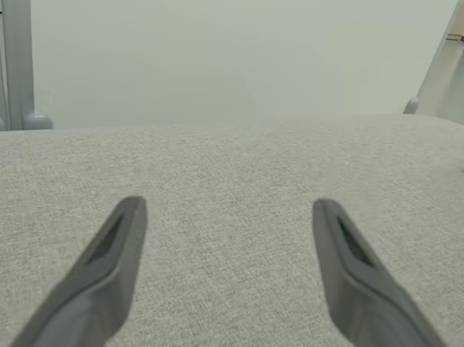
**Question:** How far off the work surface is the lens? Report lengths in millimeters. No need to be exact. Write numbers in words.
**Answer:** one hundred fifty-seven millimetres

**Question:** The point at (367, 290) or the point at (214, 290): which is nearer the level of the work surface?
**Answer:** the point at (214, 290)

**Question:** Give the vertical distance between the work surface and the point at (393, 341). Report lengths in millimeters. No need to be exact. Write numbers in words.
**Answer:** one hundred six millimetres

